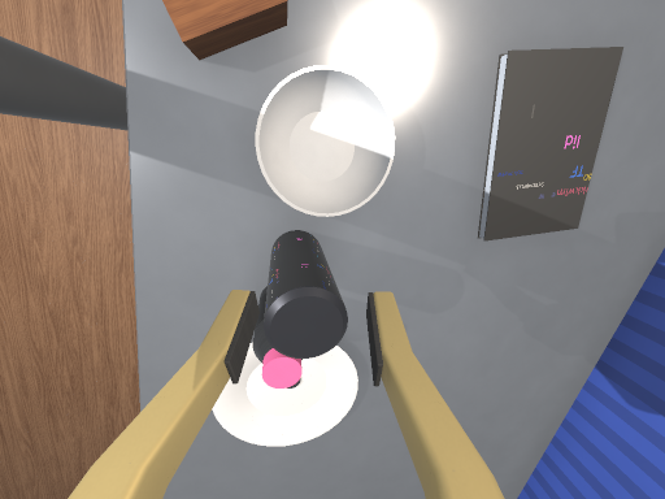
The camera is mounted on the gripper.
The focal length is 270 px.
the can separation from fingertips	4.9 cm
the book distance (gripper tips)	31.8 cm
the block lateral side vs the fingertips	left
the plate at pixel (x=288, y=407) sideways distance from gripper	5.0 cm left
